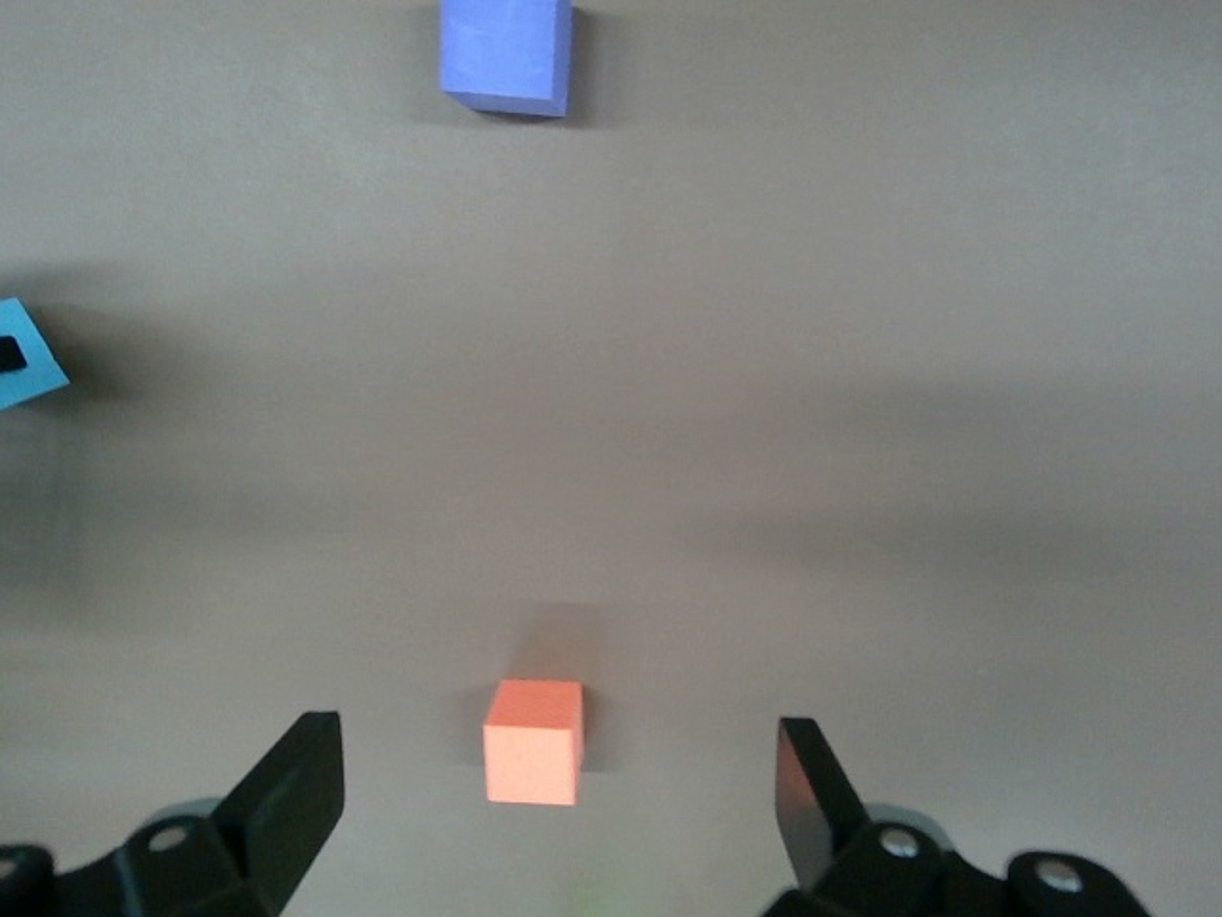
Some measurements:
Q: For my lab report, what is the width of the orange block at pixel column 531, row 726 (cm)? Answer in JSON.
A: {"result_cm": 6.9}
